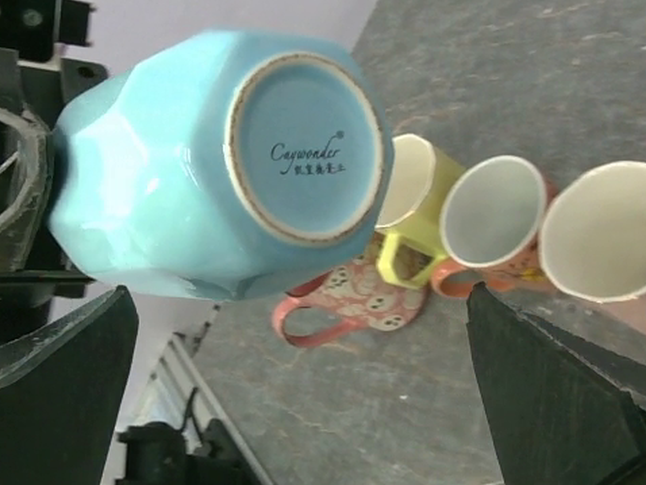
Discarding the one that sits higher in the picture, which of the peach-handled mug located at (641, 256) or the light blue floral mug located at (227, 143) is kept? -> the peach-handled mug
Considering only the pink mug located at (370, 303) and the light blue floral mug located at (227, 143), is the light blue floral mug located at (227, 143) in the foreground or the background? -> the foreground
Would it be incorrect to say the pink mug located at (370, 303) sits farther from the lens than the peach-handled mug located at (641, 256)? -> no
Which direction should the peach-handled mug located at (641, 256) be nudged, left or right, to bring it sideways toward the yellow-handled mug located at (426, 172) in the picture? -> left
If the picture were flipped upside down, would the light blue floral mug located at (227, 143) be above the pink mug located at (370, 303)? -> no
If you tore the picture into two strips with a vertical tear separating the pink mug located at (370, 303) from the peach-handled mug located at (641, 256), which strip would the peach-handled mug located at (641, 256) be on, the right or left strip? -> right
